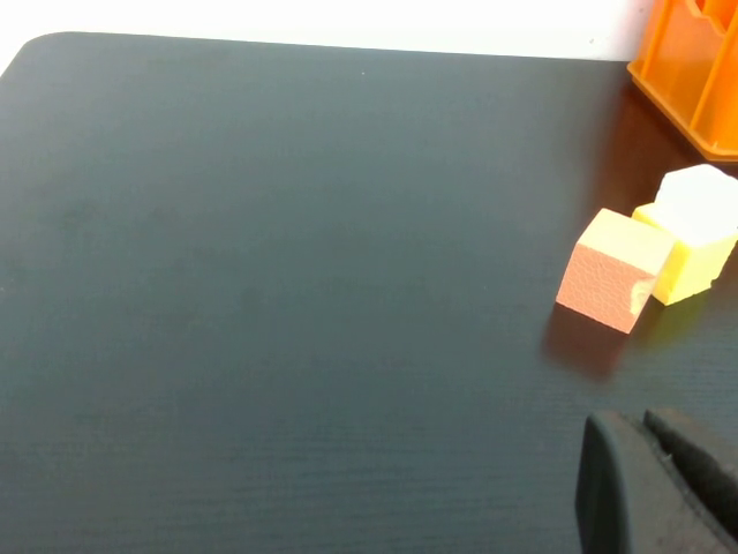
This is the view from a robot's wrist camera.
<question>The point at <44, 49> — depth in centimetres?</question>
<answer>52.0</answer>
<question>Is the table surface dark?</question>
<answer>Yes, it is dark.</answer>
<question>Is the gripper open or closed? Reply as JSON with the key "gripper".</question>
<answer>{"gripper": "closed"}</answer>
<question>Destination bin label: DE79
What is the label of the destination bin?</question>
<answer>DE79</answer>
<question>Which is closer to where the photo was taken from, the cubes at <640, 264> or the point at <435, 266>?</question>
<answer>cubes at <640, 264></answer>
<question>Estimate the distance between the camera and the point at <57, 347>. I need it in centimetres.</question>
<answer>29.4</answer>
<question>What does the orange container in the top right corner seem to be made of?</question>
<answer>It seems to be made of plastic.</answer>
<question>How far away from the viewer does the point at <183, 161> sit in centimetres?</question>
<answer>41.7</answer>
